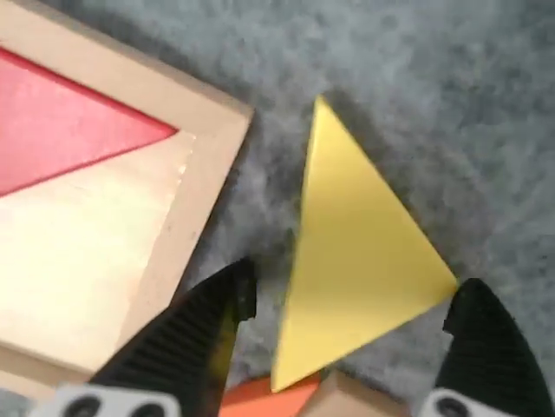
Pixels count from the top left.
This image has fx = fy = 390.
How far off is point (171, 222) from whoever took this picture? Tell me briefly. Answer: The depth of point (171, 222) is 9.9 cm.
What depth does the camera see the yellow triangle at (351, 248) at? Answer in a sentence. Answer: The distance between the lens and the yellow triangle at (351, 248) is 10.0 cm.
distance from camera to point (374, 188)? Tell me briefly. Answer: Point (374, 188) sits 9.3 cm from the camera.
Which one is more distant from the lens: point (352, 403) or point (391, 150)? Answer in a sentence. Answer: Depth comparison of point (352, 403) and point (391, 150): the farther is point (352, 403).
Let me check the distance from the yellow triangle at (351, 248) to point (391, 150). Answer in a sentence. Answer: The yellow triangle at (351, 248) and point (391, 150) sit about 2.7 cm from each other.
How far off is point (84, 244) from whoever took this picture? Tell me briefly. Answer: The picture puts point (84, 244) at a depth of 11.1 cm.
